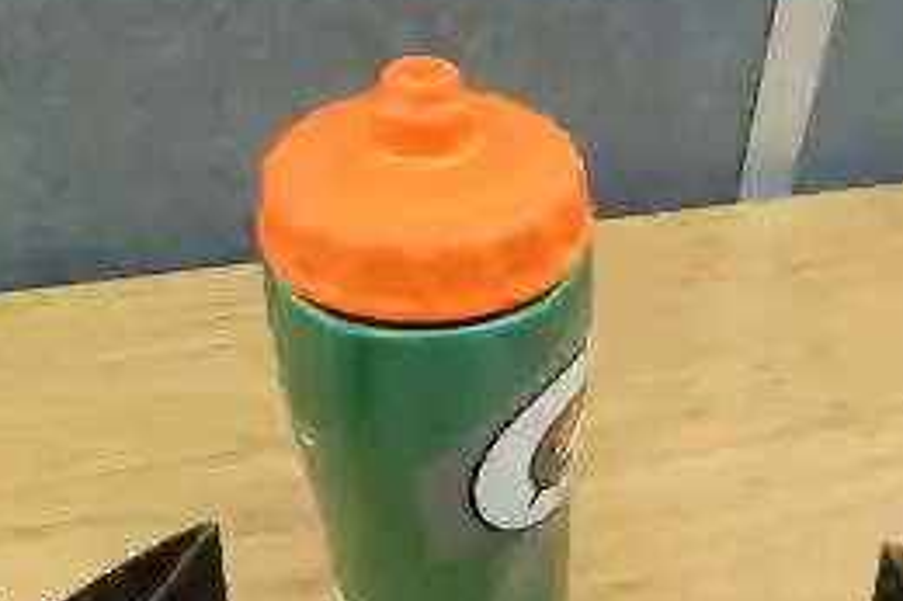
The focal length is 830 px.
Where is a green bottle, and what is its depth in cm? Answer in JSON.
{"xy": [425, 206], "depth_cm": 15.0}
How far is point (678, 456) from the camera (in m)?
0.371
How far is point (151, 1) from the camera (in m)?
0.395
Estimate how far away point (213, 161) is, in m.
0.453
